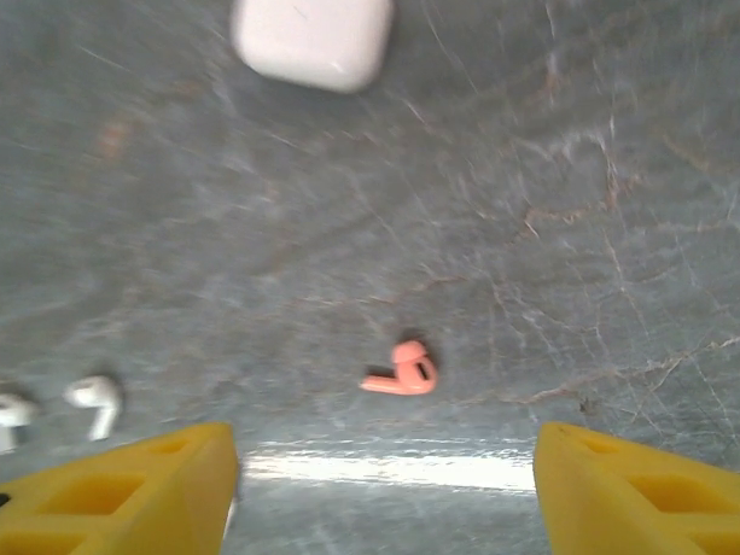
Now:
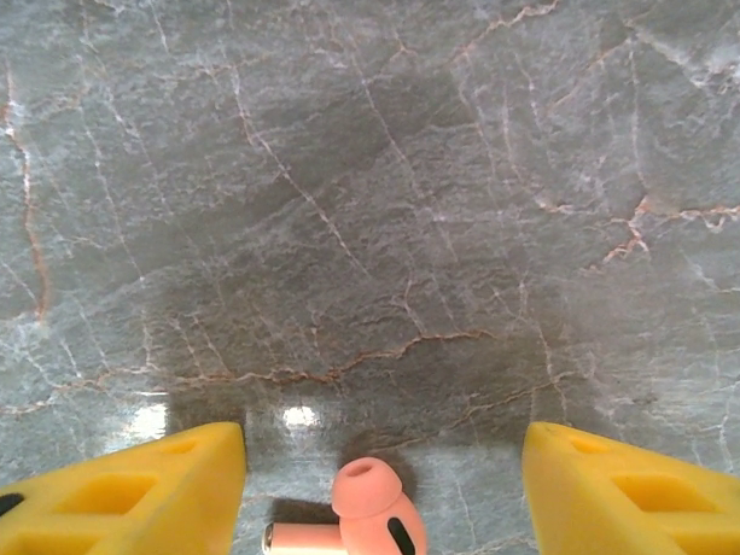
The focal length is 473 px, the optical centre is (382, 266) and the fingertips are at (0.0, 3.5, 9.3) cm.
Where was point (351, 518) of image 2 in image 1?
[399, 362]
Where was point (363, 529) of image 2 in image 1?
[405, 366]
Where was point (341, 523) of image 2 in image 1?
[395, 367]
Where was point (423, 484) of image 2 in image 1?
[440, 359]
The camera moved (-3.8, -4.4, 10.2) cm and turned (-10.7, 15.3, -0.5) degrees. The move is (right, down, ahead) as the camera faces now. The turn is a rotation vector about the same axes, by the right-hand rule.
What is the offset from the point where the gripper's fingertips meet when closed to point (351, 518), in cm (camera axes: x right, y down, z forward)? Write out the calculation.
Same point in image 1: (399, 362)
Lens distortion: small
With the camera's turn undone = (399, 362) rotated by (10.7, -15.3, 0.5) degrees = (271, 273)
Disparity in y = 273 - 518 = -245 px
Pixels from centre = 273 - 266 = 7 px
Depth = (focal length * move down - pixels from centre * move ahead) / disparity = (473 * (-4.4) - 7 * 10.2) / (-245) = (-2081.2 - 71.4) / (-245) = -2152.6 / (-245) = 8.8 cm
Right of the camera = (x - centre x) * depth / focal length = (351 - 382) * 8.8 / 473 = -0.6 cm
Down from the camera = (y - centre y) * depth / focal length = (518 - 266) * 8.8 / 473 = 4.7 cm
From the fingertips = (right, down, depth) - fingertips = (-0.6, 4.7, 8.8) - (0.0, 3.5, 9.3) = (-0.6, 1.2, -0.5) cm
If I closed now, would that point be between the fingertips? yes
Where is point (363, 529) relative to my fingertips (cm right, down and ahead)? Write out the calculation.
Same point in image 1: (405, 366)
Lens distortion: small
With the camera's turn undone = (405, 366) rotated by (10.7, -15.3, 0.5) degrees = (277, 277)
Disparity in y = 277 - 529 = -252 px
Pixels from centre = 277 - 266 = 11 px
Depth = (focal length * move down - pixels from centre * move ahead) / disparity = (473 * (-4.4) - 11 * 10.2) / (-252) = (-2081.2 - 112.2) / (-252) = -2193.4 / (-252) = 8.7 cm
Right of the camera = (x - centre x) * depth / focal length = (363 - 382) * 8.7 / 473 = -0.3 cm
Down from the camera = (y - centre y) * depth / focal length = (529 - 266) * 8.7 / 473 = 4.8 cm
From the fingertips = (right, down, depth) - fingertips = (-0.3, 4.8, 8.7) - (0.0, 3.5, 9.3) = (-0.3, 1.3, -0.6) cm
If I closed now, would that point be between the fingertips? yes
